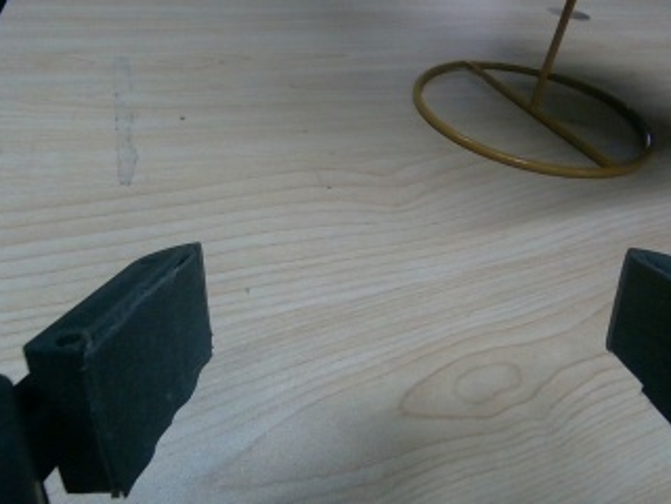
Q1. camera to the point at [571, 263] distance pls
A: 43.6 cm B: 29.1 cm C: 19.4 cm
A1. C: 19.4 cm

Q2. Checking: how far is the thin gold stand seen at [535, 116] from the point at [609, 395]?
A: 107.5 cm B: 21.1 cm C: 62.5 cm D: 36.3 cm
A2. B: 21.1 cm

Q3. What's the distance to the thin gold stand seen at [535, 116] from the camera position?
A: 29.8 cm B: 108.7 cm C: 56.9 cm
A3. A: 29.8 cm

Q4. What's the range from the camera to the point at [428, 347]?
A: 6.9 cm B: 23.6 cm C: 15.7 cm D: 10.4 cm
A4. C: 15.7 cm

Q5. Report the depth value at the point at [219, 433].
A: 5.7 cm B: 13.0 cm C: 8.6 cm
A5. B: 13.0 cm

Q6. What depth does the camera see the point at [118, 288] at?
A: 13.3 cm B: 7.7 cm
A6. B: 7.7 cm

